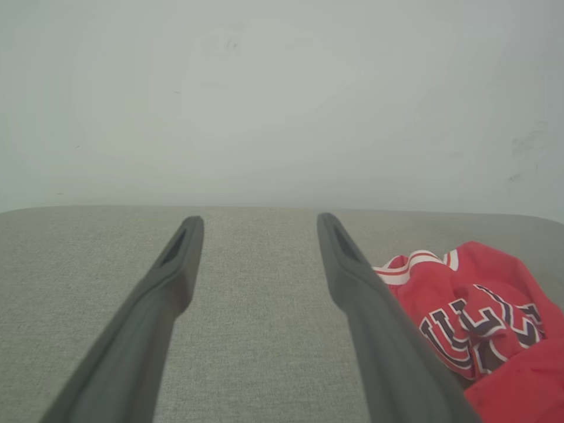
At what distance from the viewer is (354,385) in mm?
237

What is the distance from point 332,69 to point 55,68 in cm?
52.7

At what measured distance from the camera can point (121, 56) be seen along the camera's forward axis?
19.87 inches

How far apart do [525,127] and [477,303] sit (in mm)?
700

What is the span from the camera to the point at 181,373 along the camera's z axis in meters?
0.230

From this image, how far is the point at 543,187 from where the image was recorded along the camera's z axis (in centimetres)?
78.4

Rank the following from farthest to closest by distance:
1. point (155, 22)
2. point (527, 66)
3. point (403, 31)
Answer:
point (527, 66), point (403, 31), point (155, 22)

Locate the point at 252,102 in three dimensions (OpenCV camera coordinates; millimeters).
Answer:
(-59, -222, 576)

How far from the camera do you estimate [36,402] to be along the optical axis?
200mm

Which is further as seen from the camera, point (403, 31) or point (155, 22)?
point (403, 31)

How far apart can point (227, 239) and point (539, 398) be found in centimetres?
33.2

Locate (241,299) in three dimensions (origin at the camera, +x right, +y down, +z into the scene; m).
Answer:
(-0.043, 0.091, 0.301)

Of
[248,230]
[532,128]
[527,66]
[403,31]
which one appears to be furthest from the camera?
[532,128]

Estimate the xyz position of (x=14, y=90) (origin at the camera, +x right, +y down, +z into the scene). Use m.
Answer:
(-0.509, -0.231, 0.504)

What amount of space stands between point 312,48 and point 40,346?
59.4 centimetres

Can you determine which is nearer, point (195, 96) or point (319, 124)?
point (195, 96)

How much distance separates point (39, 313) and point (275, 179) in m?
0.489

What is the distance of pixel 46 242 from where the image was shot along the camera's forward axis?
36.0cm

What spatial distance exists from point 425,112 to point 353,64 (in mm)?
203

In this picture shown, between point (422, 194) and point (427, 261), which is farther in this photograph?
point (422, 194)

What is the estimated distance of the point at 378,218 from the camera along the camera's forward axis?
1.641ft

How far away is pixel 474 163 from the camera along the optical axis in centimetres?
71.7

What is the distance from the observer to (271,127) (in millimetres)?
606
